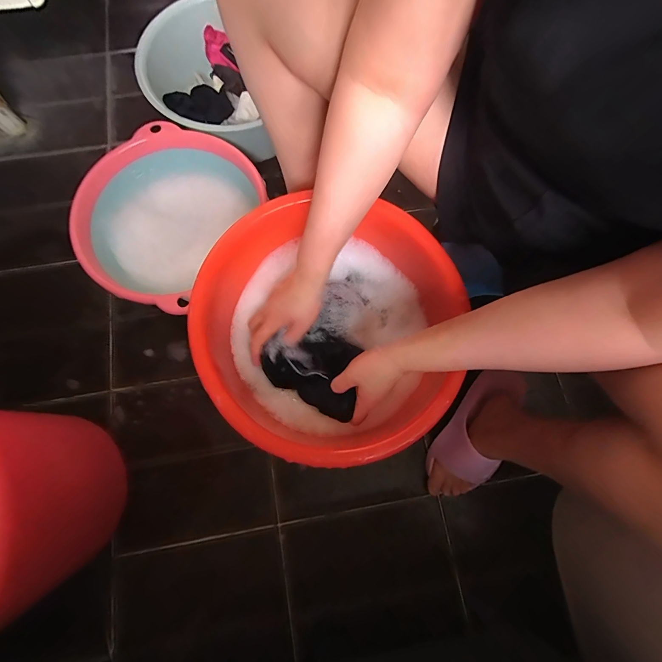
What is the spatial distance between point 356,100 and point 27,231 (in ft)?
2.645

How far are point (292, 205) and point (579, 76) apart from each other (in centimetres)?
33.4

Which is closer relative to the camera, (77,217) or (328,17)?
(328,17)

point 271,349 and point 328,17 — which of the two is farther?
point 271,349

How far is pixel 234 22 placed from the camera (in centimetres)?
34.7

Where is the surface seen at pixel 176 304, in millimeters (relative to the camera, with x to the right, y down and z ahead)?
(-268, -46, 579)

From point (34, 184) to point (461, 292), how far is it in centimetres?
99.4

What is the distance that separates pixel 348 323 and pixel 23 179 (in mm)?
884

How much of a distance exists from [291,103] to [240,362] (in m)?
0.345

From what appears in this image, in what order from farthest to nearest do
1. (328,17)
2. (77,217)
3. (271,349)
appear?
1. (77,217)
2. (271,349)
3. (328,17)

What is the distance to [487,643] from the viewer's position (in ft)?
1.768

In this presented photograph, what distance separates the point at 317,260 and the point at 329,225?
4.6 cm

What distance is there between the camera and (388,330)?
0.520 metres

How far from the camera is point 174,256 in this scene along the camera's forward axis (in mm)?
664

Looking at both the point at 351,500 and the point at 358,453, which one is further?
the point at 351,500

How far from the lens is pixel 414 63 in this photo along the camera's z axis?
277 mm

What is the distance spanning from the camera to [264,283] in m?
0.527

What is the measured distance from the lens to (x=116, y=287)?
594 mm

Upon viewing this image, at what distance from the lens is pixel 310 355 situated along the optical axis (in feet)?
1.621

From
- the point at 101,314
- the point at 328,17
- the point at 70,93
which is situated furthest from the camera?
the point at 70,93

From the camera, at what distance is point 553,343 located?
0.294 m

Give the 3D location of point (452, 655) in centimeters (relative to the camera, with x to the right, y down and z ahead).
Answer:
(19.3, 51.3, 52.7)

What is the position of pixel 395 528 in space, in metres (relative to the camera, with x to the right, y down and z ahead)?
(0.122, 0.376, 0.633)
